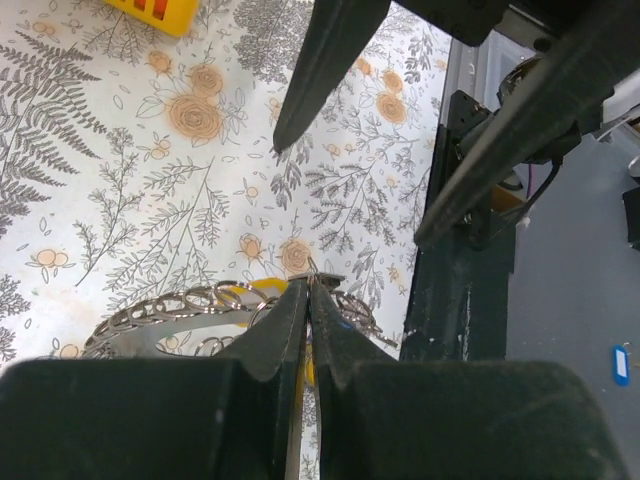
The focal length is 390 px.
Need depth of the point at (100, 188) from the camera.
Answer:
Approximately 0.269 m.
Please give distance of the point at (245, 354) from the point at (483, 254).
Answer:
Approximately 0.397 m.
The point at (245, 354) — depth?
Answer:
Approximately 0.080 m.
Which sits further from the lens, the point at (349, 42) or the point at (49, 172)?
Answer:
The point at (49, 172).
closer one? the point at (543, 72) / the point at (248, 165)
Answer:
The point at (543, 72).
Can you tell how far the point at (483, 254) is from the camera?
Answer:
Approximately 0.423 m.
